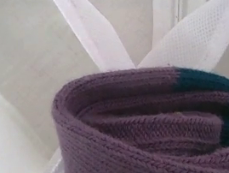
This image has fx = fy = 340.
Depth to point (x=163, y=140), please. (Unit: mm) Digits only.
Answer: 85
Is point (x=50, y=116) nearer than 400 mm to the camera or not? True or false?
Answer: true
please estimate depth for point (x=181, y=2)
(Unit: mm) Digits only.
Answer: 175
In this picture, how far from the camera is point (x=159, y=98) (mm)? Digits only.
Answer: 90
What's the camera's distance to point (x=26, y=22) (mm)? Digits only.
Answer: 186
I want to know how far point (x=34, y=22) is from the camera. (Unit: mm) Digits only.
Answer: 186
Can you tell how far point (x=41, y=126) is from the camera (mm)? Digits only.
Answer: 190
